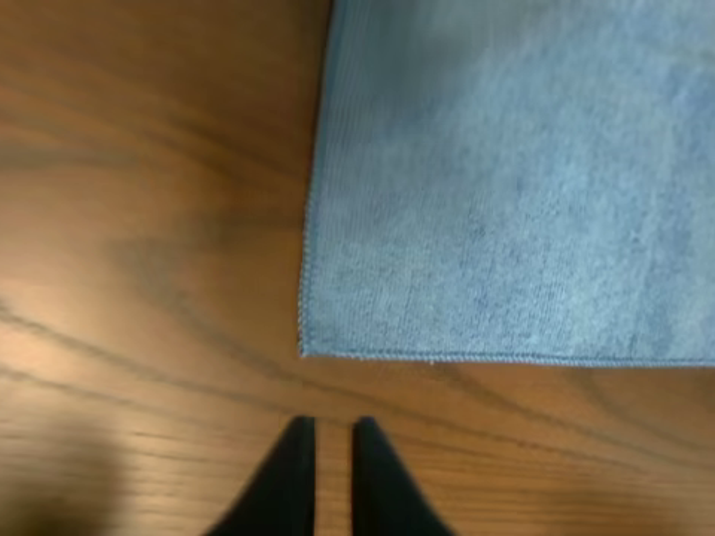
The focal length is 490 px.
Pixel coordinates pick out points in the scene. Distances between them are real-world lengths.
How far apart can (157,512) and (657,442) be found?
262 mm

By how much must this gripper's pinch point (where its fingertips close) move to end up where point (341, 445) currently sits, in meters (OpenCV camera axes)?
(-0.001, 0.043, 0.114)

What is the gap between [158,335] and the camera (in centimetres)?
17.4

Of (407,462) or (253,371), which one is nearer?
(253,371)

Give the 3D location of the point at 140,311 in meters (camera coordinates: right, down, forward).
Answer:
(-0.078, 0.016, 0.170)

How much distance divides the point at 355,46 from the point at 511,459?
20.3 cm

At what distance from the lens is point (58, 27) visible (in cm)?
14.6

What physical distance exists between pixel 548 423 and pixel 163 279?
0.646 ft

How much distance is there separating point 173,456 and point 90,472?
0.099 ft

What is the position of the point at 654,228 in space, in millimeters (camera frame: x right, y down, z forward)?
(146, -20, 246)

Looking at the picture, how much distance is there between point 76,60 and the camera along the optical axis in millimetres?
149

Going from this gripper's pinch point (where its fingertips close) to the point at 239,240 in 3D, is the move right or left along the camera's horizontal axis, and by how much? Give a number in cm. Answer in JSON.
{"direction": "left", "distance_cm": 3.8}

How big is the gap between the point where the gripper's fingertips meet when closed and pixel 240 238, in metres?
0.10

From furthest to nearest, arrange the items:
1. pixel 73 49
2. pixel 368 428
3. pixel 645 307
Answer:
pixel 645 307, pixel 73 49, pixel 368 428

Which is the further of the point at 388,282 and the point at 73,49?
the point at 388,282

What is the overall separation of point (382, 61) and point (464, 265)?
9.0cm

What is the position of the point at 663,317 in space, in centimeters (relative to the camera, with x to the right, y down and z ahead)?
(15.9, 2.6, 26.0)

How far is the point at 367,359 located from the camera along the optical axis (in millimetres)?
205

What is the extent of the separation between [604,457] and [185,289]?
0.770 ft

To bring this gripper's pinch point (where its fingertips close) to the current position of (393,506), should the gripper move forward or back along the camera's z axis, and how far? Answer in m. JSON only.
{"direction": "back", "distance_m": 0.035}

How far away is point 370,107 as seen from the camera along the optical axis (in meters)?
0.18

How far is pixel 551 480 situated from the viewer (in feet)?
0.84

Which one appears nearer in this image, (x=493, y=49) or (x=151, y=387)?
(x=151, y=387)

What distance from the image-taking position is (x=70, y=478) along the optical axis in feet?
0.57

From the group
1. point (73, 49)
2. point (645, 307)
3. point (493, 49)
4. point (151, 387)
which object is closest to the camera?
point (73, 49)

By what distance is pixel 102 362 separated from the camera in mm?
169

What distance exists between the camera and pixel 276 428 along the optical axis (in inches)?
7.75
